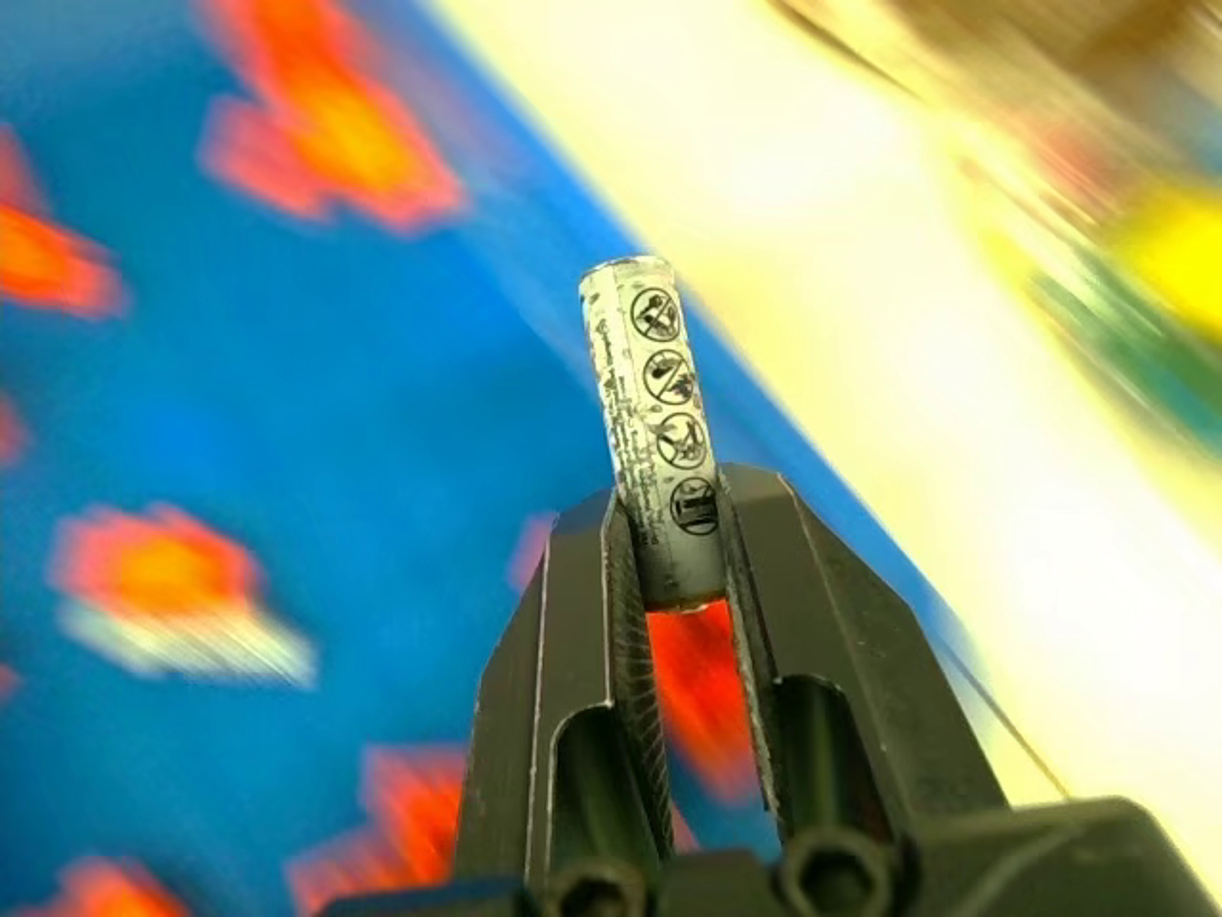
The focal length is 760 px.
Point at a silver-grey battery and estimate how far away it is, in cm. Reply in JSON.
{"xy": [650, 411], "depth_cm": 10.0}
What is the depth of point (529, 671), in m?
0.069
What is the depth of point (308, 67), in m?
0.255
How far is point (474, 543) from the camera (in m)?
0.219
